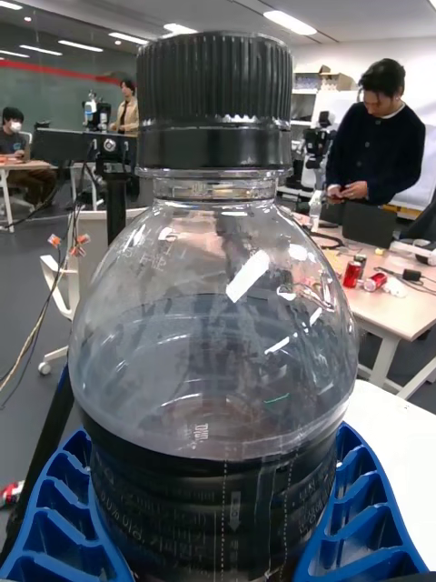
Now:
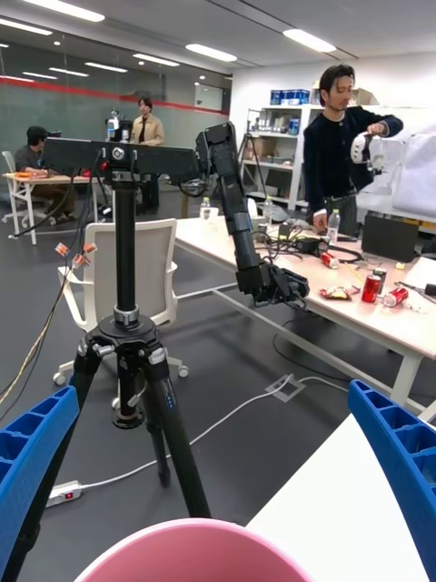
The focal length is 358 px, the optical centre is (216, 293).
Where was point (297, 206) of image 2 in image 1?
[278, 192]
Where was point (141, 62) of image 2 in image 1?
[117, 41]
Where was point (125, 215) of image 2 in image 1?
[117, 206]
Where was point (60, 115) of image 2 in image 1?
[34, 96]
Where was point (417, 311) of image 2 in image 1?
[395, 295]
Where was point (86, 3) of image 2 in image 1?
out of view
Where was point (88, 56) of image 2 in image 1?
[61, 34]
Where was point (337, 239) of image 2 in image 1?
[318, 226]
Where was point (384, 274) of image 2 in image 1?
[364, 259]
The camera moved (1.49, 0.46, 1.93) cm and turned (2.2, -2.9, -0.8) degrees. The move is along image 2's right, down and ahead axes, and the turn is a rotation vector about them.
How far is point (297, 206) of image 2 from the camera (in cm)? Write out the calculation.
Same point in image 1: (278, 192)
Lens distortion: small
Without the rotation = (278, 192) rotated by (-2.2, 2.9, 0.8) degrees = (297, 207)
Disparity in y = 207 − 206 = 1 px, too small to triangulate
Depth by eye ≈ 658.4 cm
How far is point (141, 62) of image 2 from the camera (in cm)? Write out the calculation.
Same point in image 1: (117, 41)
Lens distortion: small
Without the rotation = (117, 41) rotated by (-2.2, 2.9, 0.8) degrees = (142, 63)
Disparity in x = 142 − 141 = 1 px, too small to triangulate
Depth by eye ≈ 619.0 cm
